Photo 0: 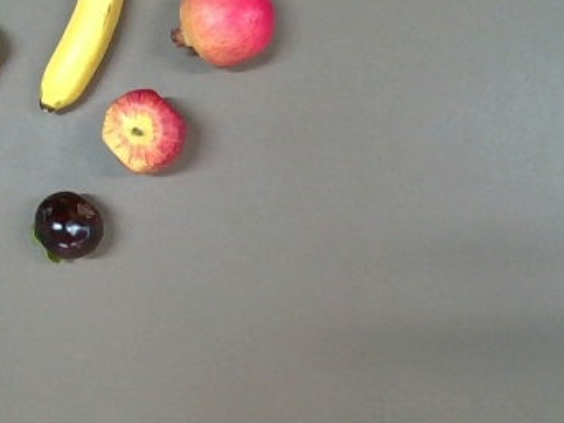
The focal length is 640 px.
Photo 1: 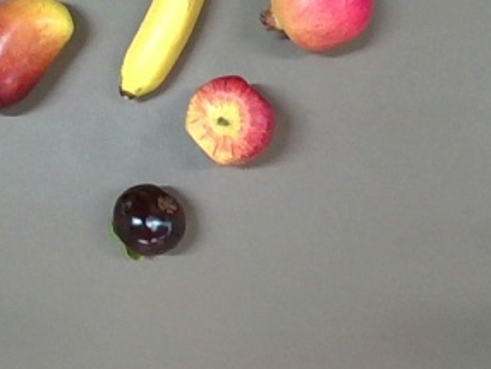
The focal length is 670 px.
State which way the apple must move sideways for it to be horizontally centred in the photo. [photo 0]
right
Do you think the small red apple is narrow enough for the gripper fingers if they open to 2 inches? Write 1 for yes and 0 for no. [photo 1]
0
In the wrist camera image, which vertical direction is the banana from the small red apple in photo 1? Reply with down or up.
up
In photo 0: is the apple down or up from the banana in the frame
down
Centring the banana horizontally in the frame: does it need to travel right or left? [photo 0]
right
